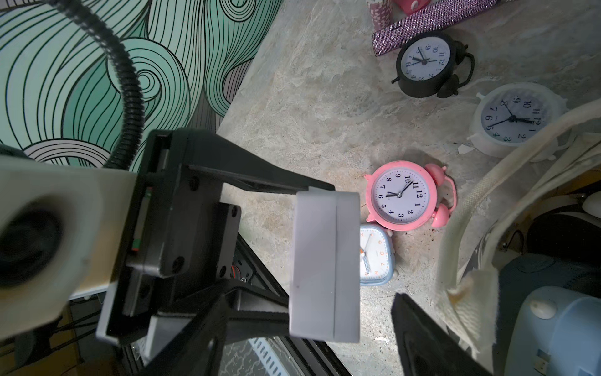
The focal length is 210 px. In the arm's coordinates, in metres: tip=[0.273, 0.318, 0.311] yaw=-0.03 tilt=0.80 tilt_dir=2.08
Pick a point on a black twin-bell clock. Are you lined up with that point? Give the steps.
Black twin-bell clock: pixel (423, 63)
Going straight down, the gripper lands at: (307, 306)
Offset right in the picture ≈ 0.074 m
Offset up in the picture ≈ 0.287 m
Picture right, in the arm's axes = (cos(yaw), sin(yaw)) = (cos(-0.03), sin(-0.03)) = (1.000, -0.030)
Picture up, in the arm's axes = (-sin(yaw), cos(yaw)) = (0.030, 1.000)
Move = offset right × picture right + offset up × picture up = 0.074 × (1.000, -0.030) + 0.287 × (0.030, 1.000) = (0.083, 0.285) m
New position = tip + move = (0.273, 0.318) + (0.083, 0.285) = (0.356, 0.603) m
Length of the move = √(0.083² + 0.285²) = 0.297 m
Lined up (within 0.02 m)? 0.297 ≥ 0.02, so no
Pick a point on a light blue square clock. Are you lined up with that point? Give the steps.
Light blue square clock: pixel (376, 254)
Going straight down, the gripper lands at: (307, 306)
Offset right in the picture ≈ -0.019 m, after correcting for the viewing angle (in raw pixels, the point is right of the landing spot)
Offset up in the picture ≈ -0.002 m
Picture right, in the arm's axes = (cos(yaw), sin(yaw)) = (cos(-0.03), sin(-0.03)) = (1.000, -0.030)
Picture up, in the arm's axes = (-sin(yaw), cos(yaw)) = (0.030, 1.000)
Move = offset right × picture right + offset up × picture up = -0.019 × (1.000, -0.030) + (-0.002) × (0.030, 1.000) = (-0.019, -0.001) m
New position = tip + move = (0.273, 0.318) + (-0.019, -0.001) = (0.254, 0.317) m
Length of the move = √((-0.019)² + (-0.001)²) = 0.019 m
Lined up (within 0.02 m)? 0.019 < 0.02, so yes
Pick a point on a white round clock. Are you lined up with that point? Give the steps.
White round clock: pixel (513, 120)
Going straight down, the gripper lands at: (307, 306)
Offset right in the picture ≈ 0.172 m
Offset up in the picture ≈ 0.172 m
Picture right, in the arm's axes = (cos(yaw), sin(yaw)) = (cos(-0.03), sin(-0.03)) = (1.000, -0.030)
Picture up, in the arm's axes = (-sin(yaw), cos(yaw)) = (0.030, 1.000)
Move = offset right × picture right + offset up × picture up = 0.172 × (1.000, -0.030) + 0.172 × (0.030, 1.000) = (0.177, 0.167) m
New position = tip + move = (0.273, 0.318) + (0.177, 0.167) = (0.450, 0.485) m
Length of the move = √(0.177² + 0.167²) = 0.243 m
Lined up (within 0.02 m)? 0.243 ≥ 0.02, so no
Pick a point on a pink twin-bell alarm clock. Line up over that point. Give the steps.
Pink twin-bell alarm clock: pixel (403, 195)
Going straight down, the gripper lands at: (307, 306)
Offset right in the picture ≈ 0.028 m
Offset up in the picture ≈ 0.088 m
Picture right, in the arm's axes = (cos(yaw), sin(yaw)) = (cos(-0.03), sin(-0.03)) = (1.000, -0.030)
Picture up, in the arm's axes = (-sin(yaw), cos(yaw)) = (0.030, 1.000)
Move = offset right × picture right + offset up × picture up = 0.028 × (1.000, -0.030) + 0.088 × (0.030, 1.000) = (0.031, 0.087) m
New position = tip + move = (0.273, 0.318) + (0.031, 0.087) = (0.304, 0.405) m
Length of the move = √(0.031² + 0.087²) = 0.092 m
Lined up before the move (within 0.02 m)? 0.092 ≥ 0.02, so no
